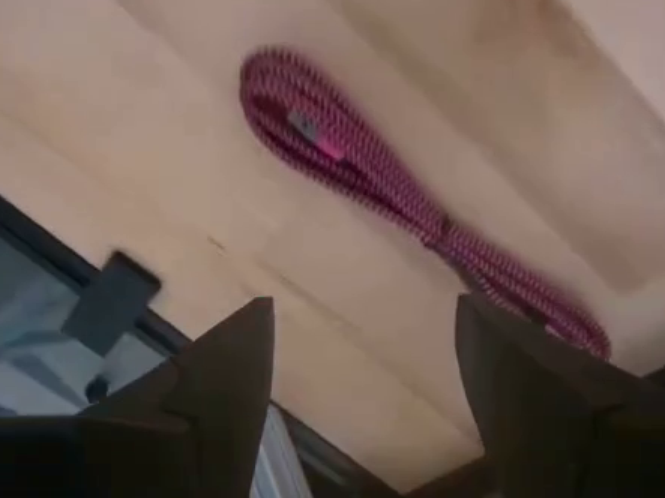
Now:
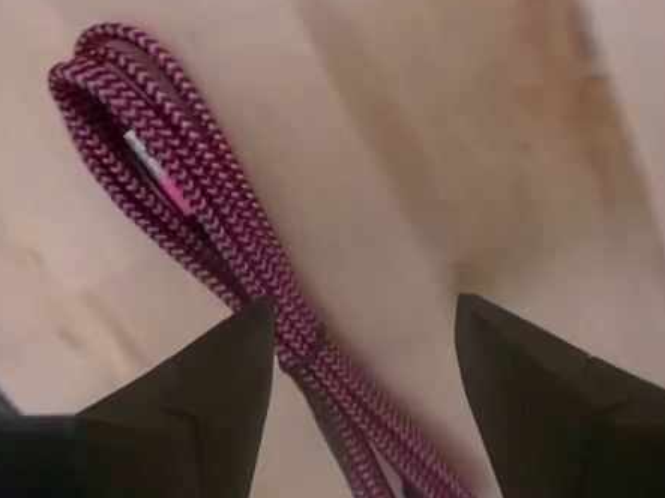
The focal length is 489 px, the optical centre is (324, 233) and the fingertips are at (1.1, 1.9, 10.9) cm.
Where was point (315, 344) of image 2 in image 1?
[445, 227]
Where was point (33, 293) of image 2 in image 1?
[216, 269]
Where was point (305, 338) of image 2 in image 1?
[437, 224]
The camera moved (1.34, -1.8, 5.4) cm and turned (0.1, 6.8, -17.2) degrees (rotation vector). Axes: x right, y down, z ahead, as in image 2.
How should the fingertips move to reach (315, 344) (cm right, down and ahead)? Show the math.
Same point in image 1: (445, 227)
Lens distortion: small
With the camera's turn undone = (445, 227) rotated by (-0.1, -6.8, 17.2) degrees = (382, 255)
Parallax in y = 255 - 344 = -89 px
Pixels from centre = 255 - 233 = 22 px
Depth = (focal length × move down - pixels from centre × move ahead) / parallax = (489 × (-1.8) - 22 × 5.4) / (-89) = (-880.2 - 118.8) / (-89) = -999 / (-89) = 11.2 cm
Right of the camera = (x - centre x) × depth / focal length = (315 - 324) × 11.2 / 489 = -0.2 cm
Down from the camera = (y - centre y) × depth / focal length = (344 - 233) × 11.2 / 489 = 2.5 cm
Offset = (right, down, depth) - fingertips = (-0.2, 2.5, 11.2) - (1.1, 1.9, 10.9) = (-1.3, 0.6, 0.3) cm
Between the fingers? yes
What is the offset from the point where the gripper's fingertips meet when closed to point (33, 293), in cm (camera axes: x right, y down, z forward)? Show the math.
Same point in image 1: (216, 269)
Lens distortion: small
With the camera's turn undone = (216, 269) rotated by (-0.1, -6.8, 17.2) degrees = (148, 228)
Parallax in x = 148 - 33 = 115 px
Pixels from centre = 148 - 324 = -176 px
Depth = (focal length × move right - pixels from centre × move ahead) / parallax = (489 × 1.34 - (-176) × 5.4) / 115 = (655.26 - (-950.4)) / 115 = 1605.66 / 115 = 14.0 cm
Right of the camera = (x - centre x) × depth / focal length = (33 - 324) × 14.0 / 489 = -8.3 cm
Down from the camera = (y - centre y) × depth / focal length = (293 - 233) × 14.0 / 489 = 1.7 cm
Offset = (right, down, depth) - fingertips = (-8.3, 1.7, 14.0) - (1.1, 1.9, 10.9) = (-9.4, -0.2, 3.1) cm
Between the fingers? no
